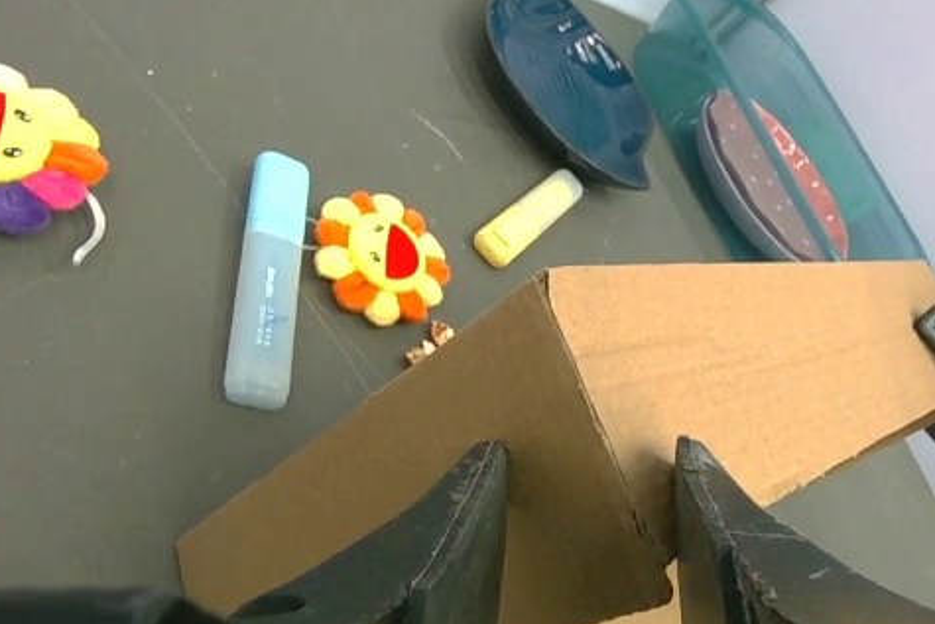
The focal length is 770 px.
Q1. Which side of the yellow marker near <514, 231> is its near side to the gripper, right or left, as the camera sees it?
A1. right

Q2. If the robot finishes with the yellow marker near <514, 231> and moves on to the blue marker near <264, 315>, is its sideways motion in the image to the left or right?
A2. left

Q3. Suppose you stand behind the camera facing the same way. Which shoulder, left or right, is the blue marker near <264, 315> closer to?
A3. left

